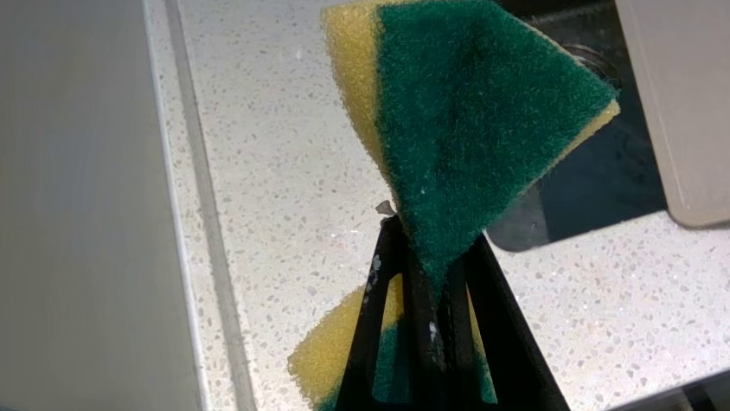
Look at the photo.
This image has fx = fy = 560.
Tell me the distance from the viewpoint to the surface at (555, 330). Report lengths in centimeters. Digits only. 30.8
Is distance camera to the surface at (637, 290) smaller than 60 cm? yes
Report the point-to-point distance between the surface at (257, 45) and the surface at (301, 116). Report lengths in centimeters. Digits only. 7.9
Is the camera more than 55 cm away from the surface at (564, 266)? no
